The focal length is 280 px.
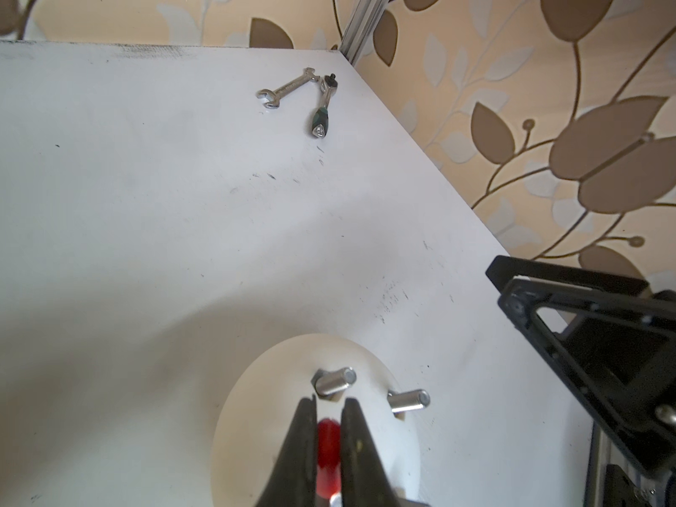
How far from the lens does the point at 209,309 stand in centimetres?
23.3

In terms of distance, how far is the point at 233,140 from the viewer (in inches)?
13.02

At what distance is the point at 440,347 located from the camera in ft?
1.086

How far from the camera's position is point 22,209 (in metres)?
0.204

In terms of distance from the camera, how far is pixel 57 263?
0.199 meters

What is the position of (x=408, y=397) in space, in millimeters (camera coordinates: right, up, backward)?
(34, -65, -138)

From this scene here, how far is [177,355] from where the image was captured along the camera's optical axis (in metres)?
0.208

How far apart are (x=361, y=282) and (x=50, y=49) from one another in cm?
38.9

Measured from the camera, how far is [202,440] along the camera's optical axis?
193 mm

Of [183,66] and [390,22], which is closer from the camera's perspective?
[183,66]

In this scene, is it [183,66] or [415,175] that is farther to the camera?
[415,175]

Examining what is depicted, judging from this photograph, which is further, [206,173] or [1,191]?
[206,173]

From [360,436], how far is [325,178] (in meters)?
0.328

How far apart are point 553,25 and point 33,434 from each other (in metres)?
0.683

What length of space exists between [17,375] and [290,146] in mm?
315

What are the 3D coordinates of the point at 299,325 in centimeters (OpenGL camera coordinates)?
(-3.6, -6.3, -26.4)

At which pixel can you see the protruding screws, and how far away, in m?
[335,381], 0.126 m

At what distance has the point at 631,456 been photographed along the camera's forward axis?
0.381 ft
